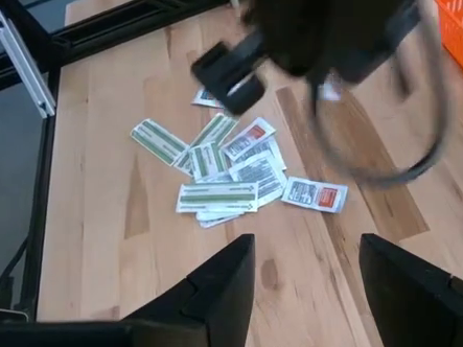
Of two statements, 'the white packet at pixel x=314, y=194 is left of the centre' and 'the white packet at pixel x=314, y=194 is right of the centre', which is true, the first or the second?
the second
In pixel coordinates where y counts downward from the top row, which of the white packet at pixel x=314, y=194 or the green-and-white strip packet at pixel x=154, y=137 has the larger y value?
the white packet
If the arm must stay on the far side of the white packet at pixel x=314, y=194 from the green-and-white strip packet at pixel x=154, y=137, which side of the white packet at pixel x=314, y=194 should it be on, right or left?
right
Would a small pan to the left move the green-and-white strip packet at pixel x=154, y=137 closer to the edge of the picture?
no
